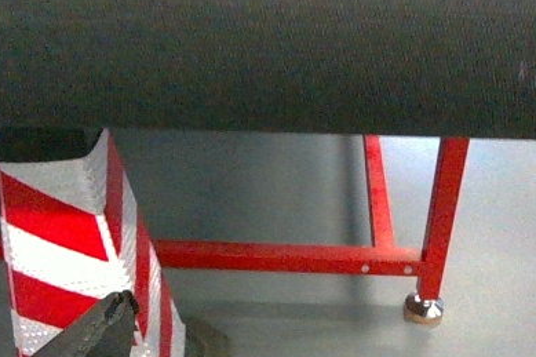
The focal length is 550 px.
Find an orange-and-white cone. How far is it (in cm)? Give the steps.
Position in the image: (77, 246)
Edges: (12, 310), (161, 267)
Size in the image = sqrt((161 - 12)^2 + (310 - 267)^2) = 155 px
Real size: about 20.2 cm
Distance = focal length * real size / size in the image = 550 * 20.2 / 155 = 71.7 cm
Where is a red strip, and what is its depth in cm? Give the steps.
Position in the image: (47, 218)
Edges: (0, 195), (103, 243)
Size in the image = sqrt((103 - 0)^2 + (243 - 195)^2) = 114 px
Real size: about 12.2 cm
Distance = focal length * real size / size in the image = 550 * 12.2 / 114 = 58.9 cm
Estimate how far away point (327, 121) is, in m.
0.233
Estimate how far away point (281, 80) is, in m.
0.216
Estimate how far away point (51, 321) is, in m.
0.688
